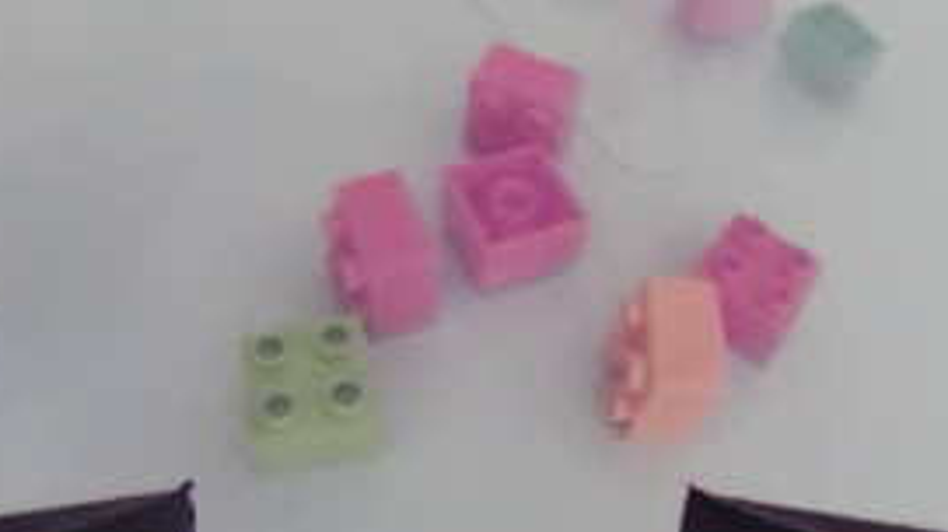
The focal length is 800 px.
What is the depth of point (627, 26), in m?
0.300
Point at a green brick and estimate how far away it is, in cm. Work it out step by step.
Position in the image: (320, 390)
Endpoints: (294, 322), (321, 463)
Size in the image = sqrt((321 - 294)**2 + (463 - 322)**2) = 144 px
Actual size ~ 3.5 cm
Distance = focal length * actual size / size in the image = 800 * 3.5 / 144 = 19.4 cm
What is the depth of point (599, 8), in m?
0.306
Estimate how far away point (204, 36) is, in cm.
28.8
